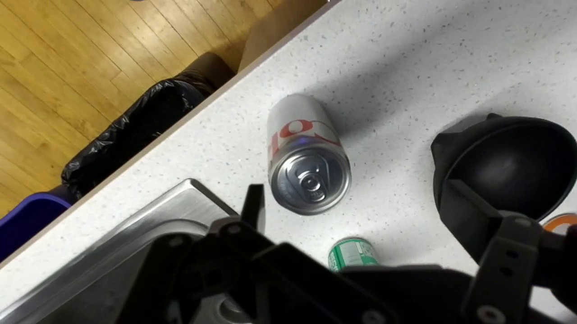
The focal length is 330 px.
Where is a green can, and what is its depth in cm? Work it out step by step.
Location: (354, 252)
Edge pixels: (328, 256), (374, 250)
Span in pixels = sqrt((374 - 328)^2 + (256 - 250)^2) = 46 px
Physical span: about 5.3 cm
Depth = focal length * physical span / span in pixels = 330 * 5.3 / 46 = 38.0 cm
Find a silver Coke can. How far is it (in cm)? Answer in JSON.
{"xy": [311, 179], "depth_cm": 21.6}
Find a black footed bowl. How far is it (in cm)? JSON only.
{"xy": [514, 166], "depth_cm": 32.9}
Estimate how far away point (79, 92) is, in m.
1.13
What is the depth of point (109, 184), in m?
0.33
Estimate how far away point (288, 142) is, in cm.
21.6
